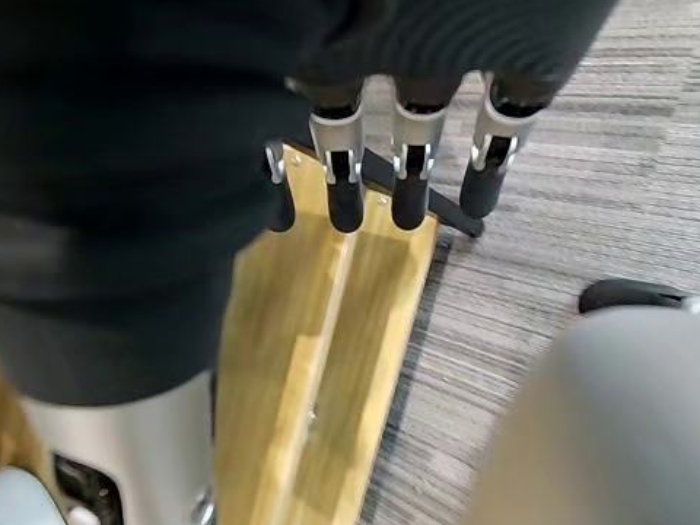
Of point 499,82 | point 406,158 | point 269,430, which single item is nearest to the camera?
point 499,82

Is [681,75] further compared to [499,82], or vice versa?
[681,75]

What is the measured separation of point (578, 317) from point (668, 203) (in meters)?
0.155

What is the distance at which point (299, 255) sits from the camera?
17.57 inches

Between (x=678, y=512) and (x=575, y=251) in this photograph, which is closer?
(x=678, y=512)

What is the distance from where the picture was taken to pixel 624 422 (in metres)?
0.135

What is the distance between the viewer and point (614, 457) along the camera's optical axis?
130 millimetres

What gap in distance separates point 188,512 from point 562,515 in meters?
0.112

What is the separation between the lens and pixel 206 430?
2.54 inches

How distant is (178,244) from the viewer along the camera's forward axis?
4.9 centimetres

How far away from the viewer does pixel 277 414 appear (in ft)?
1.447

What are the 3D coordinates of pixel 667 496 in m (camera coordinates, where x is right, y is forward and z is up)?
(0.082, 0.117, -0.061)

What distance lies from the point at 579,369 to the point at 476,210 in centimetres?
7.4

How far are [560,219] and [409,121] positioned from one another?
20.51 inches

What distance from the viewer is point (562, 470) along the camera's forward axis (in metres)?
0.137

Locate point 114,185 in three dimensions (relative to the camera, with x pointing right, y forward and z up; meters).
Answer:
(-0.022, 0.043, 0.007)

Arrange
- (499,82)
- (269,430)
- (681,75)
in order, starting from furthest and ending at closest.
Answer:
(681,75)
(269,430)
(499,82)

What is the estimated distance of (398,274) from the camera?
598 mm

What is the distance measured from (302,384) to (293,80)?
39.2 centimetres

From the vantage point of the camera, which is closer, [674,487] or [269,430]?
[674,487]

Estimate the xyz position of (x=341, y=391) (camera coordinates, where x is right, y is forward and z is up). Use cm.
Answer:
(-1.0, 60.3, -17.5)

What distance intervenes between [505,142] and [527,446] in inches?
3.92

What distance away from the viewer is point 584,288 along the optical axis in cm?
56.8
